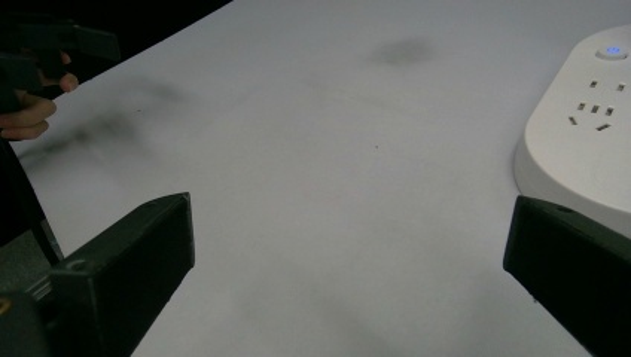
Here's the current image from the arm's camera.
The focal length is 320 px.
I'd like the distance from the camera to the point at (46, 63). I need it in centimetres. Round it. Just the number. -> 31
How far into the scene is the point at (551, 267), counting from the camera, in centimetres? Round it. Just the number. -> 8
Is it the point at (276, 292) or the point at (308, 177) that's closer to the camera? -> point at (276, 292)
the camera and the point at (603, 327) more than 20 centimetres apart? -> no
